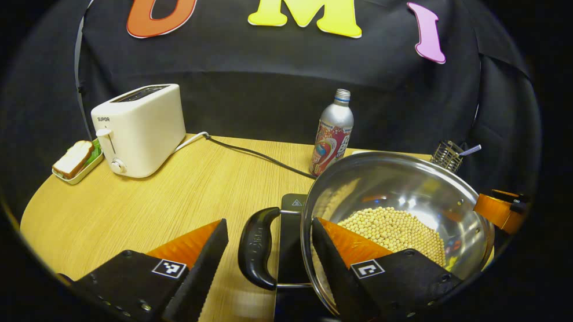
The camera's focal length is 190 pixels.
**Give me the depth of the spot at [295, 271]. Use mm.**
Around 163 mm.

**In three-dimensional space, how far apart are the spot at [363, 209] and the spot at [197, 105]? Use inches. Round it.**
It comes to 21 in.

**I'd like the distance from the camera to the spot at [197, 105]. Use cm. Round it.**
Around 50 cm.

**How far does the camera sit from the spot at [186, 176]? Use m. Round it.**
Somewhere near 0.31 m.

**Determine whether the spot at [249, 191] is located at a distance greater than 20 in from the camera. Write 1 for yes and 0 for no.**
0

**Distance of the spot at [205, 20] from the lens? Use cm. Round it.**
Maybe 35 cm.

